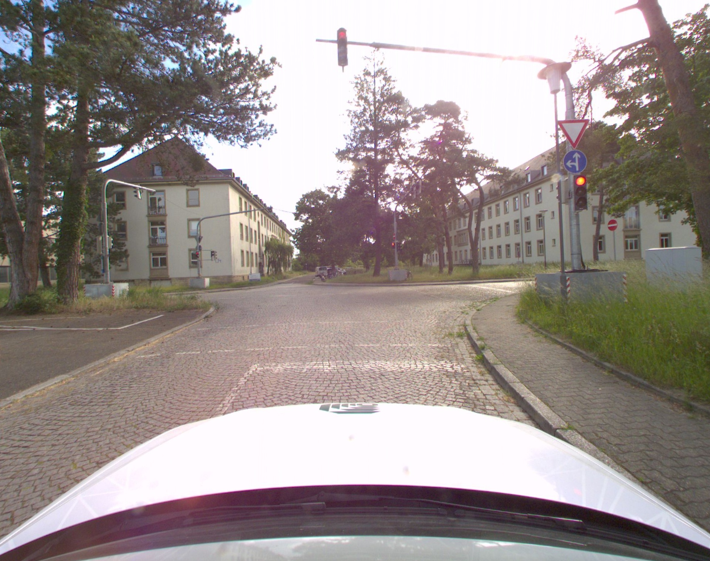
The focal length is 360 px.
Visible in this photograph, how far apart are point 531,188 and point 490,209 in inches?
526

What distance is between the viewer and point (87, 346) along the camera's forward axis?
304 inches

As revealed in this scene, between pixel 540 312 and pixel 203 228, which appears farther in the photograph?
pixel 203 228

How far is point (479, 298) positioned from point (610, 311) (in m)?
10.3

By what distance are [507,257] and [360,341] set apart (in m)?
57.0

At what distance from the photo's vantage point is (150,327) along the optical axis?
10090 mm

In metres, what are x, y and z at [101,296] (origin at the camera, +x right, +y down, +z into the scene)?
(-11.49, 0.70, 15.88)

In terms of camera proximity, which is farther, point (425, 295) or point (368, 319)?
point (425, 295)

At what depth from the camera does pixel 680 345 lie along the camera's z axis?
12.7 ft

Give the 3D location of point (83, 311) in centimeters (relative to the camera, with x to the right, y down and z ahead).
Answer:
(-1015, 115, 1310)

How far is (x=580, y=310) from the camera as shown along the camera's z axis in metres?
7.08

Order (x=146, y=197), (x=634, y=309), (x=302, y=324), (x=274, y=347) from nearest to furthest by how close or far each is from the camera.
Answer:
(x=634, y=309) < (x=274, y=347) < (x=302, y=324) < (x=146, y=197)

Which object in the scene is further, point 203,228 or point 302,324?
point 203,228

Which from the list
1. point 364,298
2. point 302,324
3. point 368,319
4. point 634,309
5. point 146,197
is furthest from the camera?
point 146,197

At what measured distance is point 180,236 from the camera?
133 ft

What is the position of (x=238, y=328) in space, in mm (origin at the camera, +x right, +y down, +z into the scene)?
(-3116, 1248, 9478)

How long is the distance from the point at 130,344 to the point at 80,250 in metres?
9.93

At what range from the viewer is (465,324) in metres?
8.80

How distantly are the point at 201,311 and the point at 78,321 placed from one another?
369 cm

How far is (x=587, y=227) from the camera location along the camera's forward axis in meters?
43.9

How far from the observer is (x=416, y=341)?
24.3 ft

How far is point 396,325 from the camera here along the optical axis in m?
9.24

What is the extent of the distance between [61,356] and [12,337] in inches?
125
